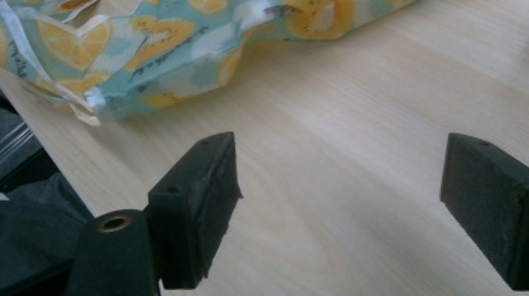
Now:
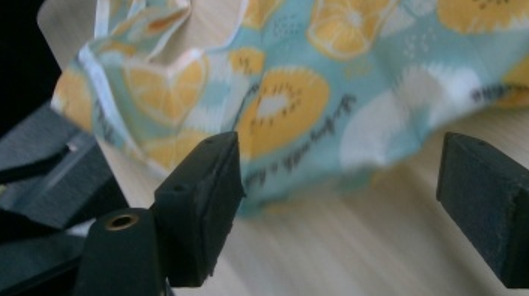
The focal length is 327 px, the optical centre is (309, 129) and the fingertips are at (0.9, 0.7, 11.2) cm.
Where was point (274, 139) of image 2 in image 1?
[153, 52]
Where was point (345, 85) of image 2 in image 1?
[204, 23]
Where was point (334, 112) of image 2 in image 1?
[194, 34]
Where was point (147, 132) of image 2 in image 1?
[57, 71]
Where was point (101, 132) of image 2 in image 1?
[14, 65]
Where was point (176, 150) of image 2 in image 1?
[82, 85]
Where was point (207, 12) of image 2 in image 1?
out of view
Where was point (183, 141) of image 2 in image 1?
[89, 80]
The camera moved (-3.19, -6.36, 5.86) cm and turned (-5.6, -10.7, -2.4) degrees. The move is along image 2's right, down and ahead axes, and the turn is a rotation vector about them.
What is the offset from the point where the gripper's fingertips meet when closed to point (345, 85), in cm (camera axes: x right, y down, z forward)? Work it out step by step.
In image 1: (204, 23)
Lens distortion: small
Corrected for the turn = (204, 23) rotated by (5.6, 10.7, 2.4) degrees = (271, -12)
Shift in y = -12 - 85 = -97 px
Pixels from centre = -12 - 129 = -141 px
Depth = (focal length * move down - pixels from centre * move ahead) / shift = (327 * (-6.36) - (-141) * 5.86) / (-97) = (-2079.72 - (-826.26)) / (-97) = -1253.46 / (-97) = 12.9 cm
Right of the camera = (x - centre x) * depth / focal length = (345 - 309) * 12.9 / 327 = 1.4 cm
Down from the camera = (y - centre y) * depth / focal length = (85 - 129) * 12.9 / 327 = -1.7 cm
Offset = (right, down, depth) - fingertips = (1.4, -1.7, 12.9) - (0.9, 0.7, 11.2) = (0.5, -2.4, 1.7) cm
Between the fingers? no
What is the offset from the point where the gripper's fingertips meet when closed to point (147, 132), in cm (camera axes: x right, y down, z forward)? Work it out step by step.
In image 1: (57, 71)
Lens distortion: small
Corrected for the turn = (57, 71) rotated by (5.6, 10.7, 2.4) degrees = (142, 37)
Shift in y = 37 - 132 = -95 px
Pixels from centre = 37 - 129 = -92 px
Depth = (focal length * move down - pixels from centre * move ahead) / shift = (327 * (-6.36) - (-92) * 5.86) / (-95) = (-2079.72 - (-539.12)) / (-95) = -1540.6 / (-95) = 16.2 cm
Right of the camera = (x - centre x) * depth / focal length = (147 - 309) * 16.2 / 327 = -8.0 cm
Down from the camera = (y - centre y) * depth / focal length = (132 - 129) * 16.2 / 327 = 0.1 cm
Offset = (right, down, depth) - fingertips = (-8.0, 0.1, 16.2) - (0.9, 0.7, 11.2) = (-8.9, -0.6, 5.0) cm
Between the fingers? no
